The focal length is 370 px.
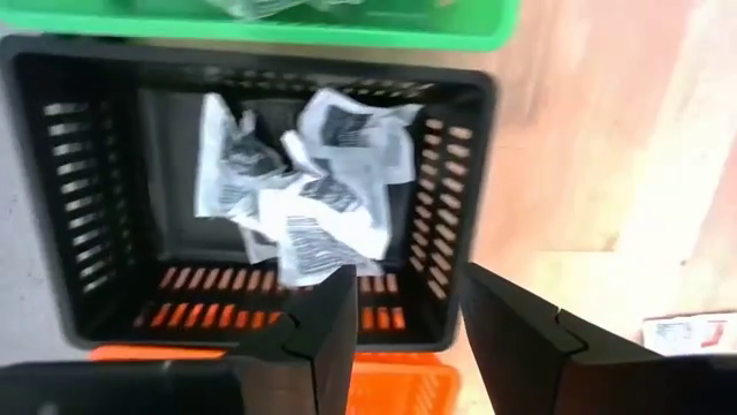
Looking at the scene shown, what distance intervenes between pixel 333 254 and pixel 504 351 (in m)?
0.103

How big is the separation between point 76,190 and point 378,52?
128 millimetres

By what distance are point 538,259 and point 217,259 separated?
0.565 ft

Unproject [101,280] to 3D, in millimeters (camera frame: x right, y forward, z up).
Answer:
(-109, 149, -28)

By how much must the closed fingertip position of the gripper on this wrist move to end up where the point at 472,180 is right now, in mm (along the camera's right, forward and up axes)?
(26, 25, 30)

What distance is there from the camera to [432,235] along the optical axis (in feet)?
0.542

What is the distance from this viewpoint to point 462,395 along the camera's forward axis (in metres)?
0.240

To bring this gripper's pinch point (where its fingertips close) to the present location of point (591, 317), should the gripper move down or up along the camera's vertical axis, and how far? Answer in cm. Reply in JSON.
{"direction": "down", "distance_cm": 4.6}

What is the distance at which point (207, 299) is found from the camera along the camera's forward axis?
16.7 centimetres

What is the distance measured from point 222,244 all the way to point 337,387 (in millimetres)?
131

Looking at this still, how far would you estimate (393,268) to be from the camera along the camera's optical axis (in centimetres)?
19.6

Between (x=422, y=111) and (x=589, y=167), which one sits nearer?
(x=422, y=111)

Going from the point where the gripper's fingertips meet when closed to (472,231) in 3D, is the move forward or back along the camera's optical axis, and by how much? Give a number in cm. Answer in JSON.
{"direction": "forward", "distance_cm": 3.0}

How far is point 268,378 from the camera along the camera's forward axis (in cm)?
4.2

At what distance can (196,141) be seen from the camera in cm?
16.8

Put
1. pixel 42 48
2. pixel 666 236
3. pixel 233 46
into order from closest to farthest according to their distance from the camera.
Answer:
pixel 42 48 → pixel 233 46 → pixel 666 236

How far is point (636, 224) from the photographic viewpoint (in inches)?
8.05

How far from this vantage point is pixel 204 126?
0.157m

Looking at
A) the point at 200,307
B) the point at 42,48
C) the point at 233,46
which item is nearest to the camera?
the point at 42,48

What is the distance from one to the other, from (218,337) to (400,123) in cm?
11.7

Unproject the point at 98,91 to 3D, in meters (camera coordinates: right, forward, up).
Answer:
(-0.102, 0.137, 0.045)

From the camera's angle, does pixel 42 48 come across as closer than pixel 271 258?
Yes

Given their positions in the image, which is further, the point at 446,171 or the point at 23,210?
the point at 23,210

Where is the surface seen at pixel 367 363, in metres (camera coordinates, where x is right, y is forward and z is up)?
(-0.001, 0.151, -0.062)

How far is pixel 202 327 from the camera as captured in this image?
0.499 feet

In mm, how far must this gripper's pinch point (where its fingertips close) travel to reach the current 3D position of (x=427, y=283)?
63

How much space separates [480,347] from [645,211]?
0.560ft
